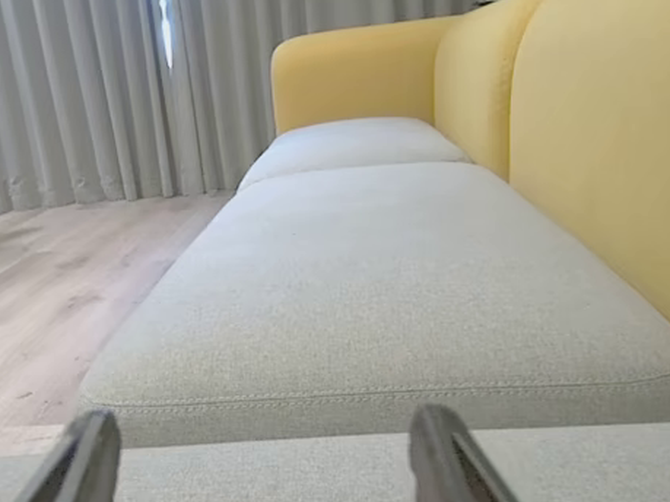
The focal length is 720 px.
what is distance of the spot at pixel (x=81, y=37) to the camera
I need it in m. roughly 3.598 metres
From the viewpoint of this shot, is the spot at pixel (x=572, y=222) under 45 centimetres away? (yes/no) no
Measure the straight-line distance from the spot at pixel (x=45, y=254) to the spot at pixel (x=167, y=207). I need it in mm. roughly 842 millimetres
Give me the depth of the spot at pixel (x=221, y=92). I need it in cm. roughly 365.5 centimetres
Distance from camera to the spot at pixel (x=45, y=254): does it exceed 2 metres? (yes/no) yes
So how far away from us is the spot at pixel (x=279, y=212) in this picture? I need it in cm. roughly 116.2 centimetres
